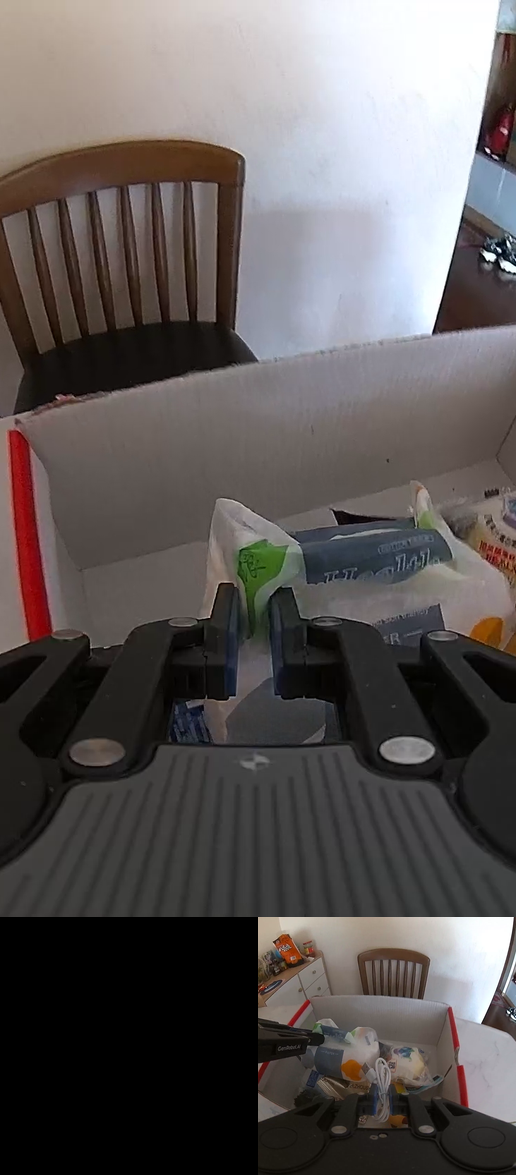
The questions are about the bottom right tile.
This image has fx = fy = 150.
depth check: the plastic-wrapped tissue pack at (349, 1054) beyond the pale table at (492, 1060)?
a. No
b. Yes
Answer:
a
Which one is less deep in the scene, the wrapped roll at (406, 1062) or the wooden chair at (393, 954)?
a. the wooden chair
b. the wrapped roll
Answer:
b
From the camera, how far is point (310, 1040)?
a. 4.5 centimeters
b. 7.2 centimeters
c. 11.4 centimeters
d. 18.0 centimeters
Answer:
d
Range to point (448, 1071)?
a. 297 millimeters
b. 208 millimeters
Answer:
b
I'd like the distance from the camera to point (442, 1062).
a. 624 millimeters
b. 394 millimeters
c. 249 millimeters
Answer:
c
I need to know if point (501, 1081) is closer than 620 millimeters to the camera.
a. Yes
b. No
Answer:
a
